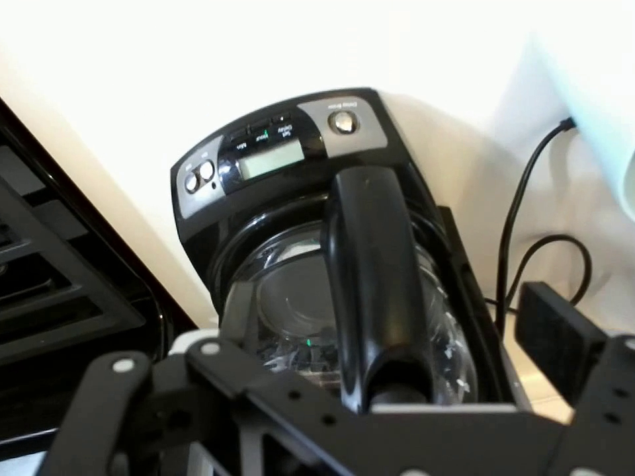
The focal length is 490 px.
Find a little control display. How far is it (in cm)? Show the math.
Position in the image: (256, 164)
Edges: (240, 171), (301, 148)
Apparent size = sqrt((301 - 240)^2 + (171 - 148)^2) = 65 px
True size ≈ 3.6 cm
Depth = focal length * true size / apparent size = 490 * 3.6 / 65 = 27.1 cm
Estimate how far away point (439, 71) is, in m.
0.28
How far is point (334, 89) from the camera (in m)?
0.28
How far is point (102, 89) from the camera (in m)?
0.28
